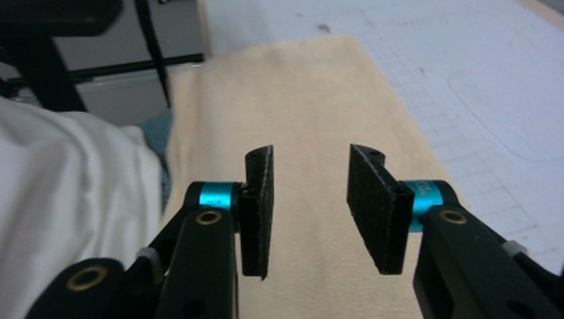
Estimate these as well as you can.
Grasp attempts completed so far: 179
Q1. Please compute the straight-line distance between the cloth @ (293, 85) and the point at (135, 202).
A1. approx. 218 millimetres

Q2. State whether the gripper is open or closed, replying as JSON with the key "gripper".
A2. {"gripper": "open"}

Q3. Tell me how far into the scene the point at (303, 16) sits, measured from the camera.
A3. approx. 453 millimetres

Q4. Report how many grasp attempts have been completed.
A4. 179 grasp attempts

Q5. Which is nearest the camera out of the point at (241, 282) and the cloth @ (293, 85)?
A5. the point at (241, 282)

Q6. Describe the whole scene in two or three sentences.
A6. A black gripper with two dark pads and shiny blue parts reaches in from the bottom of the view, with nothing between its jaws. Beneath it is a plain tan sheet lying on a white surface marked with faint lines. White fabric is bunched at the left, with black bars or supports behind it.

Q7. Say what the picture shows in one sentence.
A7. A black two-jawed gripper with shiny blue parts is held over a tan, cloth-like sheet on a white surface with printed lines.

